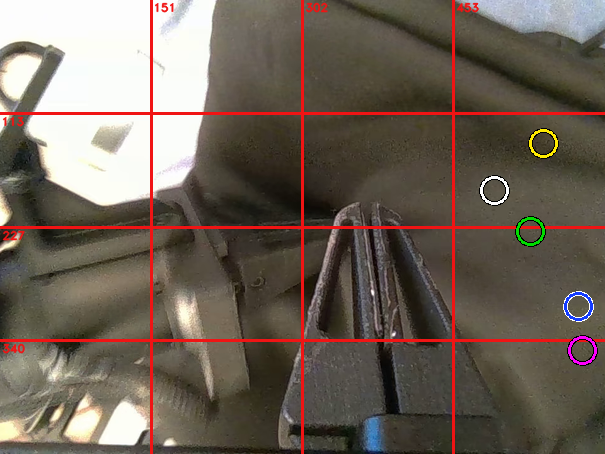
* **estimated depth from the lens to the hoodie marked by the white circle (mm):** 209
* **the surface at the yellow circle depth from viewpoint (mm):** 185
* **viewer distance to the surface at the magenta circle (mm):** 192
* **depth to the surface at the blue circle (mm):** 196
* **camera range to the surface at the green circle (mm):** 205
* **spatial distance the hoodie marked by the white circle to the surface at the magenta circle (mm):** 92
